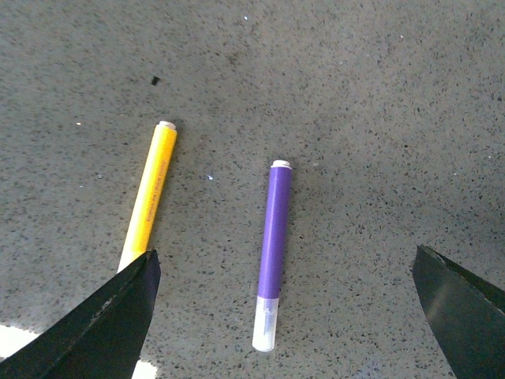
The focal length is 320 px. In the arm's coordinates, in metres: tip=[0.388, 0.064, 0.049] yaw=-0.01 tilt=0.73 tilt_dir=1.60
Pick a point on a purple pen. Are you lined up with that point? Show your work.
Purple pen: pixel (275, 237)
Spot straight below the gripper: (268, 260)
Offset right in the image ≈ 0.005 m
Offset up in the image ≈ 0.016 m
Image right, in the arm's axes = (cos(yaw), sin(yaw)) = (cos(-0.01), sin(-0.01)) = (1.000, -0.010)
Image up, in the arm's axes = (-sin(yaw), cos(yaw)) = (0.010, 1.000)
Move = offset right * image right + offset up * image up = 0.005 * (1.000, -0.010) + 0.016 * (0.010, 1.000) = (0.005, 0.016) m
New position = tip + move = (0.388, 0.064) + (0.005, 0.016) = (0.393, 0.080) m
Length of the move = sqrt(0.005^2 + 0.016^2) = 0.017 m
Lined up (within 0.02 m)? 0.017 < 0.02, so yes
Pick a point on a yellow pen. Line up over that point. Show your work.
Yellow pen: pixel (151, 190)
Spot straight below the gripper: (268, 260)
Offset right in the image ≈ -0.084 m
Offset up in the image ≈ 0.048 m
Image right, in the arm's axes = (cos(yaw), sin(yaw)) = (cos(-0.01), sin(-0.01)) = (1.000, -0.010)
Image up, in the arm's axes = (-sin(yaw), cos(yaw)) = (0.010, 1.000)
Move = offset right * image right + offset up * image up = -0.084 * (1.000, -0.010) + 0.048 * (0.010, 1.000) = (-0.084, 0.049) m
New position = tip + move = (0.388, 0.064) + (-0.084, 0.049) = (0.304, 0.113) m
Length of the move = sqrt((-0.084)^2 + 0.049^2) = 0.097 m
Lined up before moving (within 0.02 m)? 0.097 >= 0.02, so no
